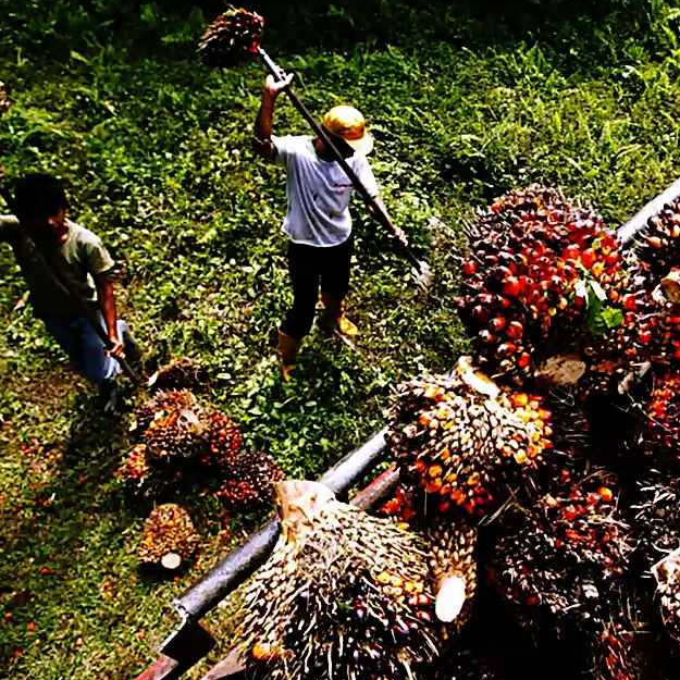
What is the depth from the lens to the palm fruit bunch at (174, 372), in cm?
484.4
